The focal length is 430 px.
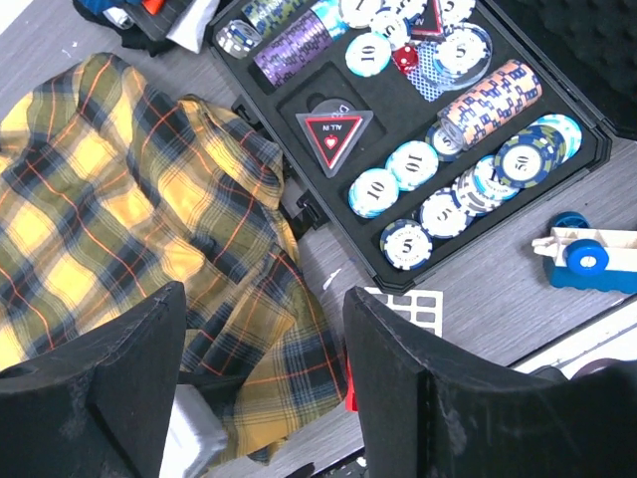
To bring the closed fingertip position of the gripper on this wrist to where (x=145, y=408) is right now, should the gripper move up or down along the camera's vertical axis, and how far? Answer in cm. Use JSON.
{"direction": "down", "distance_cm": 2.1}

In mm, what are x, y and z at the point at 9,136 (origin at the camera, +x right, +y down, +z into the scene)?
(-412, -137, 531)

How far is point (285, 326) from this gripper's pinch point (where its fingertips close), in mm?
249

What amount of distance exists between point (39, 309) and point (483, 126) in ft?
1.754

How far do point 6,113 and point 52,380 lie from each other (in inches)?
25.56

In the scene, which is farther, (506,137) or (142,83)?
(142,83)

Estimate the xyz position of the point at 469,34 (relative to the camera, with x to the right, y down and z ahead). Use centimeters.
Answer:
(12.5, -17.1, 37.5)

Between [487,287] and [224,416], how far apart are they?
0.262 metres

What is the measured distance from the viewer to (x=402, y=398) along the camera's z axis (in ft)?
0.285

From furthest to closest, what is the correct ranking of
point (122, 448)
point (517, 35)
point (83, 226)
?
point (83, 226), point (517, 35), point (122, 448)

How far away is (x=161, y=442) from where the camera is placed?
0.112m

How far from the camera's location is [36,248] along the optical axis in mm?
517

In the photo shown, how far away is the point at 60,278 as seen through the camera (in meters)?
0.500

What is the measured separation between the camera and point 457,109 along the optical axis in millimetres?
356

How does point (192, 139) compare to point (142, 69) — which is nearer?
point (192, 139)

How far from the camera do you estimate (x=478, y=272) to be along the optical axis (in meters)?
0.412

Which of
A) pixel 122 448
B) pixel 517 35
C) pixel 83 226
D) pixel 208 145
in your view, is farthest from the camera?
pixel 83 226

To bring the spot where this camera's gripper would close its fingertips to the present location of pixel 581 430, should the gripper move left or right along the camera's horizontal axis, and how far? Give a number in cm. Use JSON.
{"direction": "right", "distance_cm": 4.5}

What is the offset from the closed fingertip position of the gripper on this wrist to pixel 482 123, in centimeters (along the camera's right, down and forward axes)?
(14.6, -11.0, 20.5)

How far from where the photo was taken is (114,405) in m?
0.079

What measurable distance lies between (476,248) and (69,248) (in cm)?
46.2

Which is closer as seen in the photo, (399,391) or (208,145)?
(399,391)

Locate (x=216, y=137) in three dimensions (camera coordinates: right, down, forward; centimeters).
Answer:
(-10.0, -9.9, 41.3)

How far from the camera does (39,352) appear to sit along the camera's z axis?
1.632 ft

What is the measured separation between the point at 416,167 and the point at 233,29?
0.222 metres

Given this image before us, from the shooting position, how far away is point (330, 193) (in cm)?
39.4

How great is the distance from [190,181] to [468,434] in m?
0.407
